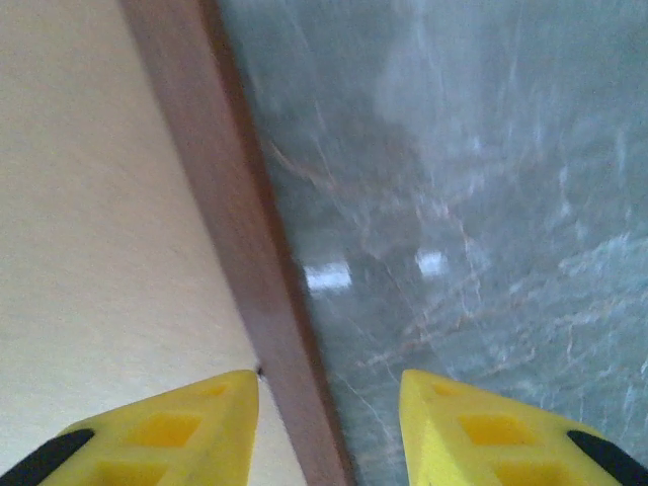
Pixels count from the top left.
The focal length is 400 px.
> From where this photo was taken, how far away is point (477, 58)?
Relative to the camera, point (477, 58) sits at a depth of 3.6 inches.
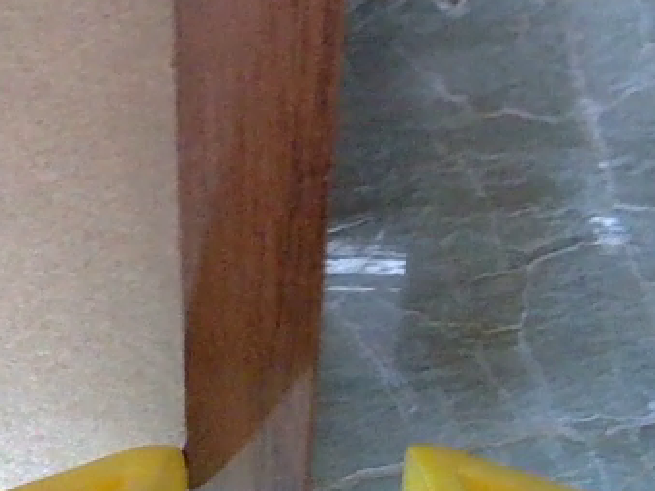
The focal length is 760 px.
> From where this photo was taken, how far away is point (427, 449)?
Relative to the camera, point (427, 449) sits at a depth of 3.5 inches.
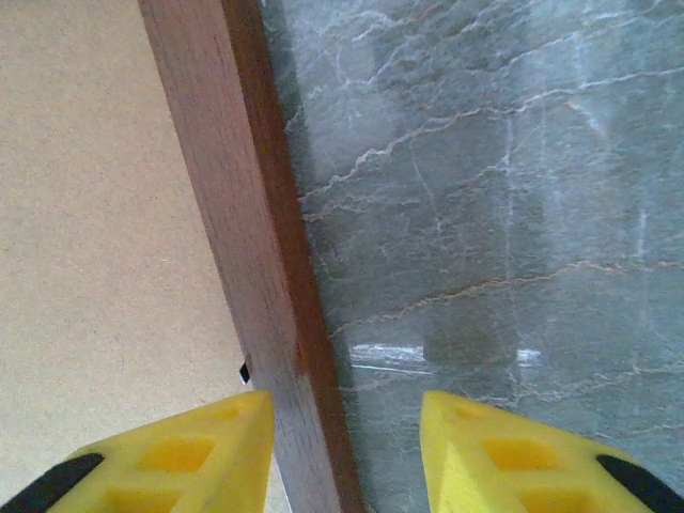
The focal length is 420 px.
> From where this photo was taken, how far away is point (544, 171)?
Relative to the camera, point (544, 171) sits at a depth of 3.2 inches.
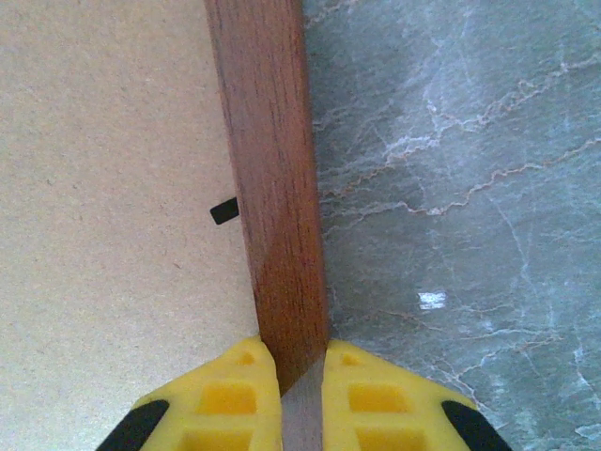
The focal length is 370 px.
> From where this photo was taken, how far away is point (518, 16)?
Relative to the camera, point (518, 16) sits at a depth of 2.8 inches.
